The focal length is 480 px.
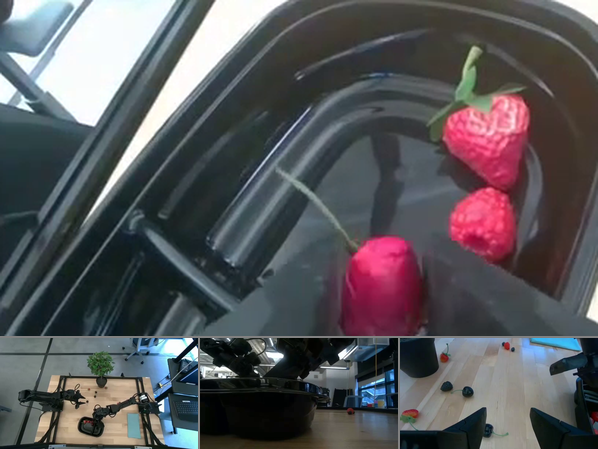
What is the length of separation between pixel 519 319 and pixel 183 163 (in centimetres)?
17.0

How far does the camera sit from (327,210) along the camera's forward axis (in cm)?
19.7

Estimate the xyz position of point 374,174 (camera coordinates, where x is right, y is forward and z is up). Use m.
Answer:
(0.033, 0.202, -0.003)

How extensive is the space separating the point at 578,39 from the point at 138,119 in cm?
23.4

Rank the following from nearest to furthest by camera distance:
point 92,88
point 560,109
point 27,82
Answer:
1. point 560,109
2. point 27,82
3. point 92,88

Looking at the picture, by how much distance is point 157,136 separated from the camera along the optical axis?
0.679 ft

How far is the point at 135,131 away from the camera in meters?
0.29

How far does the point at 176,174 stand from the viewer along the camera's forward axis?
0.21 m

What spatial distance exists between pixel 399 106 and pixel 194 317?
128mm

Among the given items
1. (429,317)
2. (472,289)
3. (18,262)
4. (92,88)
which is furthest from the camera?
(92,88)

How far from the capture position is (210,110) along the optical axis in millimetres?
212

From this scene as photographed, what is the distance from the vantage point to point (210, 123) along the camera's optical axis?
213 millimetres

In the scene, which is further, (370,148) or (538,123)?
(370,148)

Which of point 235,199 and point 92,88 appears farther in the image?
point 92,88

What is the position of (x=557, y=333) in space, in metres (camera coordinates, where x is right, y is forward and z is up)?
(0.034, 0.059, -0.022)

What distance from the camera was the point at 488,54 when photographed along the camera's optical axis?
184mm

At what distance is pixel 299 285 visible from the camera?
0.08 m

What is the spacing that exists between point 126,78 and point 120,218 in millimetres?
134

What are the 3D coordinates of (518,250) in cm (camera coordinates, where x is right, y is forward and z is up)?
(7.9, 16.4, -3.0)

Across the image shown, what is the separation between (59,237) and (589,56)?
0.26 metres

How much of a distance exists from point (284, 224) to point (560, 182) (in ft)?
0.36

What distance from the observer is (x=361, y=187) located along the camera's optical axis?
0.661ft

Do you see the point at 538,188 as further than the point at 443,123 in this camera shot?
No
